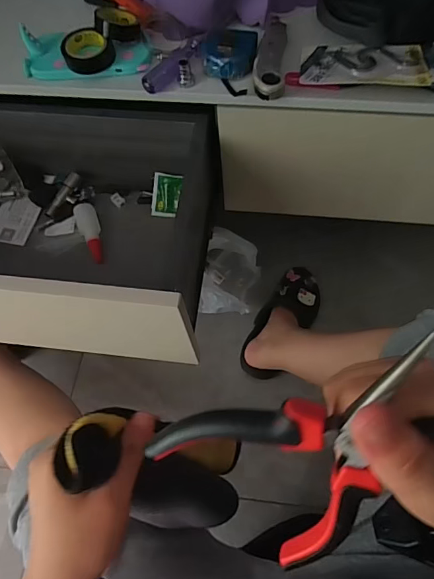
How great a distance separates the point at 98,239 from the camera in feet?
2.13

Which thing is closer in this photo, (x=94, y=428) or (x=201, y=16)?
(x=94, y=428)

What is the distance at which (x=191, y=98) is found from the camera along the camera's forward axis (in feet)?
1.73

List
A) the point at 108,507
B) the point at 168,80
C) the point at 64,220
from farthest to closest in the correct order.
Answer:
the point at 64,220 > the point at 168,80 > the point at 108,507

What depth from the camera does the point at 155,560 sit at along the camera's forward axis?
0.44 m

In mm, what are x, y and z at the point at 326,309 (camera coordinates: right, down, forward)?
(265, 49, 972)

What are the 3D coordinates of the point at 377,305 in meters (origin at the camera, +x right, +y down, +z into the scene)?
(0.371, 0.036, 0.927)

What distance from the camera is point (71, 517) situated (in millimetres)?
234

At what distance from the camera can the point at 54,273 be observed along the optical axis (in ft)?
2.11

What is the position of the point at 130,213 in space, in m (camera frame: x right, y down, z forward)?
(-0.146, -0.129, 0.695)

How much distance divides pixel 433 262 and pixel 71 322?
757 mm

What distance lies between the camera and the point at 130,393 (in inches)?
33.30

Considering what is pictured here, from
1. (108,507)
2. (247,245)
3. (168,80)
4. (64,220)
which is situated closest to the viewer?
(108,507)

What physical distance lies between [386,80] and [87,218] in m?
0.47

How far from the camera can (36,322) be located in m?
0.73

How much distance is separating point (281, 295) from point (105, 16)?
1.777 feet

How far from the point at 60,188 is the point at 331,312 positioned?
0.65 meters

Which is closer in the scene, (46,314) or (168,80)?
(168,80)

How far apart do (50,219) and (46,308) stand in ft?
0.53

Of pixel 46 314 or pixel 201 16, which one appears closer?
pixel 201 16

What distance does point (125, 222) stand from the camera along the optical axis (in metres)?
0.69

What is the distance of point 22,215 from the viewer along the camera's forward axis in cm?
69.4

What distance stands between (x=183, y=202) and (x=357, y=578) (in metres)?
0.45
